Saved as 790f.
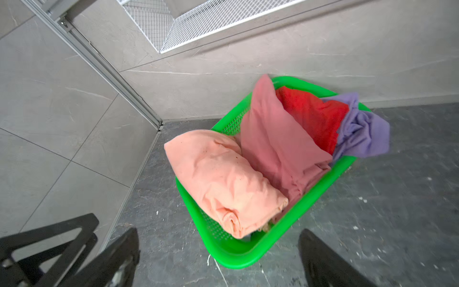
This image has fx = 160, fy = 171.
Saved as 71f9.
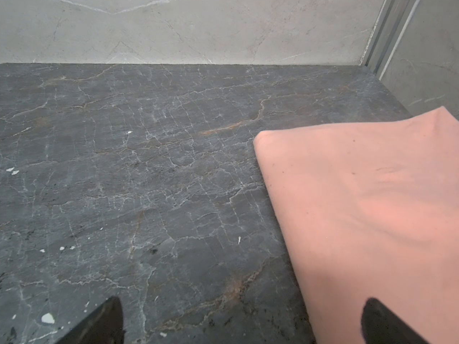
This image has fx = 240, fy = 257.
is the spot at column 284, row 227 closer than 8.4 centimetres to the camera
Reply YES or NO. NO
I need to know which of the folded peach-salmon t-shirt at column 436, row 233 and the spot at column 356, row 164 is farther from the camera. the spot at column 356, row 164
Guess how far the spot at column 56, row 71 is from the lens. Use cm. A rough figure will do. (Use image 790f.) approx. 45 centimetres
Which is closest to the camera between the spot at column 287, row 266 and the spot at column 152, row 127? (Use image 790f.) the spot at column 287, row 266
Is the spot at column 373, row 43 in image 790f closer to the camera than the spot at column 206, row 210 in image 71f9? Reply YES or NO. NO
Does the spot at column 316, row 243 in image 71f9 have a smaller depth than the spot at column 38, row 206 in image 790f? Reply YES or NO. YES
